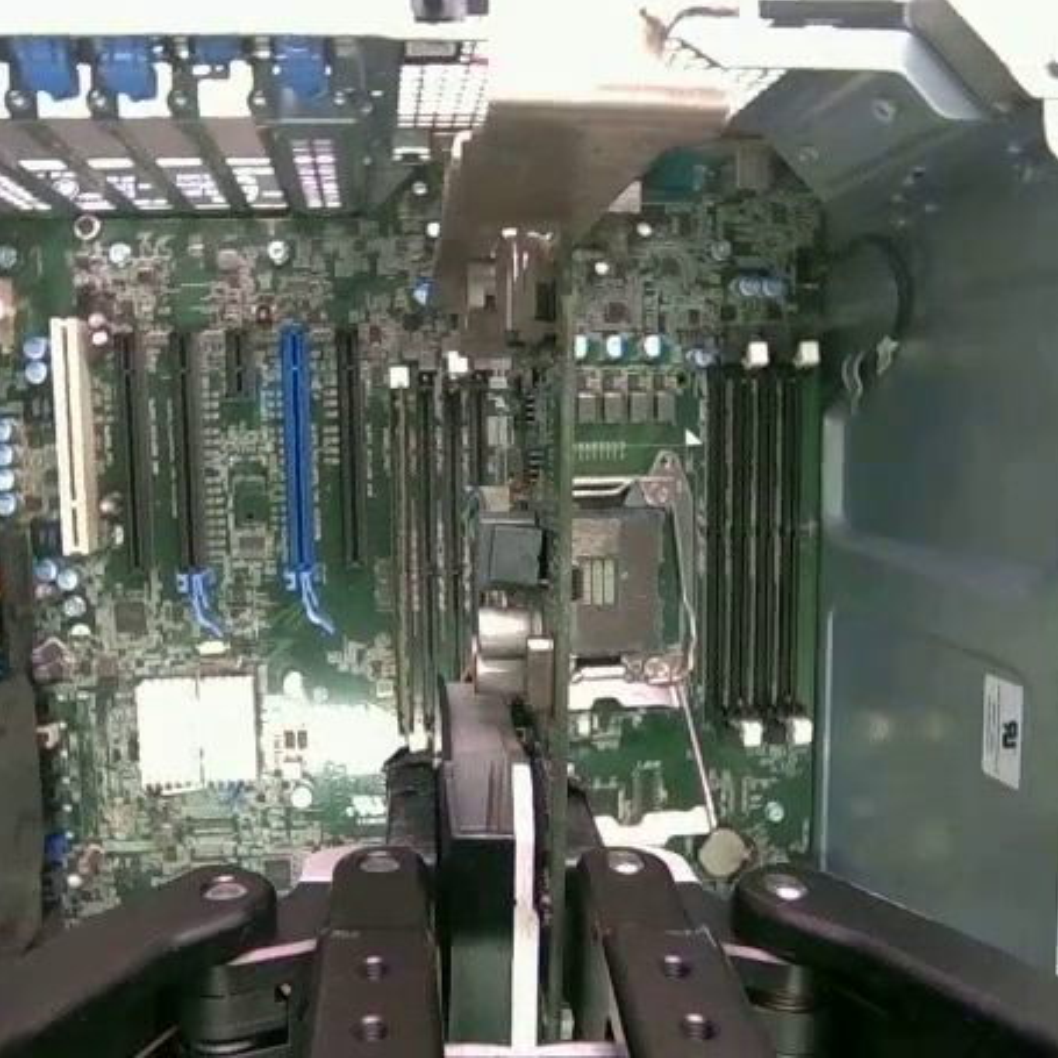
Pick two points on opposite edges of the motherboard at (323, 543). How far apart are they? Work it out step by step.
Actual size ≈ 30.3 cm
Edges: (35, 568), (815, 501)
Apparent size = √((815 − 35)² + (568 − 501)²) = 783 px
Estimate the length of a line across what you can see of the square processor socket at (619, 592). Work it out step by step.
Actual size ≈ 5.8 cm
Edges: (619, 508), (619, 654)
Apparent size = 654 − 508 = 146 px
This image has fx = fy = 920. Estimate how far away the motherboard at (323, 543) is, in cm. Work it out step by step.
Depth = focal length × actual size ÷ apparent size = 920 × 30.3 ÷ 783 = 35.6 cm
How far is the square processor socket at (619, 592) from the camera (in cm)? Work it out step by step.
Depth = focal length × actual size ÷ apparent size = 920 × 5.8 ÷ 146 = 36.5 cm
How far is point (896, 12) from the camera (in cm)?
21.8
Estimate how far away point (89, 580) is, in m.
0.347
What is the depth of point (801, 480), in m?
0.362
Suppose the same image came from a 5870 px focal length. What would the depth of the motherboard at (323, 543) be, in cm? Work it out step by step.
Depth = focal length × actual size ÷ apparent size = 5870 × 30.3 ÷ 783 = 227.2 cm
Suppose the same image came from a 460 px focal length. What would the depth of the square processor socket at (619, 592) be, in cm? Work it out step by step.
Depth = focal length × actual size ÷ apparent size = 460 × 5.8 ÷ 146 = 18.3 cm
